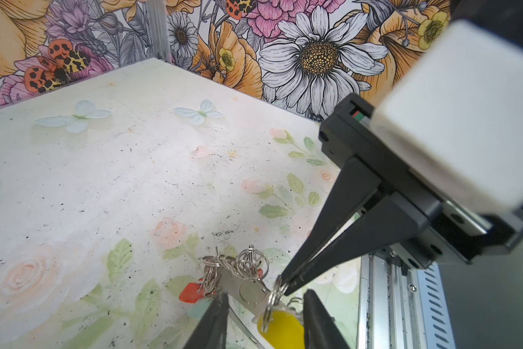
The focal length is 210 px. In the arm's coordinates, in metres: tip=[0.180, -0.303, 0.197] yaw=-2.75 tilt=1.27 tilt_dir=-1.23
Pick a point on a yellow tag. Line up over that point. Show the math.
Yellow tag: pixel (283, 335)
Where the gripper would land: (253, 329)
Error right in the picture ≈ 0.016 m
Error up in the picture ≈ -0.003 m
Picture right, in the arm's axes = (cos(yaw), sin(yaw)) = (cos(-2.75), sin(-2.75)) = (-0.924, -0.382)
Picture up, in the arm's axes = (-sin(yaw), cos(yaw)) = (0.382, -0.924)
Move = error right · picture right + error up · picture up = 0.016 · (-0.924, -0.382) + (-0.003) · (0.382, -0.924) = (-0.016, -0.003) m
Target = tip + move = (0.180, -0.303) + (-0.016, -0.003) = (0.164, -0.306) m
Distance to move = √((-0.016)² + (-0.003)²) = 0.016 m
Lined up before moving (within 0.02 m)? 0.016 < 0.02, so yes
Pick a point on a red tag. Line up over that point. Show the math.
Red tag: pixel (190, 295)
Where the gripper would land: (253, 329)
Error right in the picture ≈ -0.059 m
Error up in the picture ≈ 0.066 m
Picture right, in the arm's axes = (cos(yaw), sin(yaw)) = (cos(-2.75), sin(-2.75)) = (-0.924, -0.382)
Picture up, in the arm's axes = (-sin(yaw), cos(yaw)) = (0.382, -0.924)
Move = error right · picture right + error up · picture up = -0.059 · (-0.924, -0.382) + 0.066 · (0.382, -0.924) = (0.080, -0.038) m
Target = tip + move = (0.180, -0.303) + (0.080, -0.038) = (0.260, -0.341) m
Distance to move = √(0.080² + (-0.038)²) = 0.089 m
Lined up before moving (within 0.02 m)? 0.089 ≥ 0.02, so no
